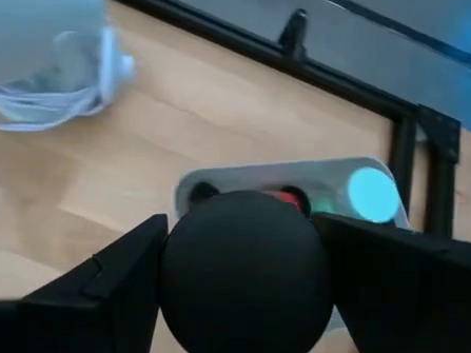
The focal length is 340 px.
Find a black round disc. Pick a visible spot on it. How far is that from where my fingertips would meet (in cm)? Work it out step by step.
Where the fingertips would meet: pixel (245, 231), depth ≈ 10.9 cm
Black round disc: pixel (243, 273), depth ≈ 8.4 cm
Ahead = object depth − fingertip depth = 8.4 − 10.9 = -2.5 cm
Right of the fingertips ≈ -0.3 cm
Down from the fingertips ≈ 0.6 cm
Distance = √(ahead² + right² + down²) = √((-2.5)² + (-0.3)² + 0.6²) = 2.6 cm
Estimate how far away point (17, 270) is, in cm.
28.4
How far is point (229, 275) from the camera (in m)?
0.084
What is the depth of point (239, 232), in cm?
8.7
